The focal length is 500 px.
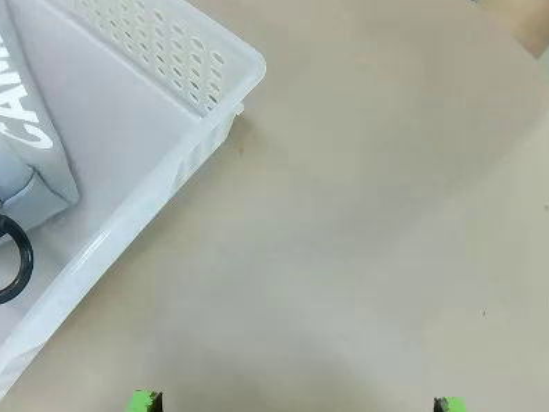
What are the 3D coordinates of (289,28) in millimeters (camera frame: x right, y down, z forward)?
(9, -112, 302)

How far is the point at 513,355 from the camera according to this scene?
26.8 cm

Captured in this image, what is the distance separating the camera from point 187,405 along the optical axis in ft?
0.78

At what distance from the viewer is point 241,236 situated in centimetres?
26.5

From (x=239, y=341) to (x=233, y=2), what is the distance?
20.7 centimetres

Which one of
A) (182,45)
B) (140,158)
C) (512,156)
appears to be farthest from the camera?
(512,156)

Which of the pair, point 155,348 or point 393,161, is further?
point 393,161

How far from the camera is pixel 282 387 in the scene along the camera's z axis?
0.25m

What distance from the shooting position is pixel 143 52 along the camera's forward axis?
26.1cm

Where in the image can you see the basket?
[157, 200]

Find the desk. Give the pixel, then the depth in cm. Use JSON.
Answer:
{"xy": [405, 228], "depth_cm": 27.8}

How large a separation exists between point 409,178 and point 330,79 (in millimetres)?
75

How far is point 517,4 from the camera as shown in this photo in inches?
15.70

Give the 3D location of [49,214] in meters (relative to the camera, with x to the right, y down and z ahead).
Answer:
(-0.112, 0.003, 0.232)

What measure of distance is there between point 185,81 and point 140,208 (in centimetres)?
8.6

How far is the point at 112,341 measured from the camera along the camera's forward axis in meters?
0.24

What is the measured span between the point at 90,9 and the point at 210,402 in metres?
0.23

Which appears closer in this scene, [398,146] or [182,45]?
[182,45]

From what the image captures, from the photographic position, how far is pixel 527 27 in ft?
1.32
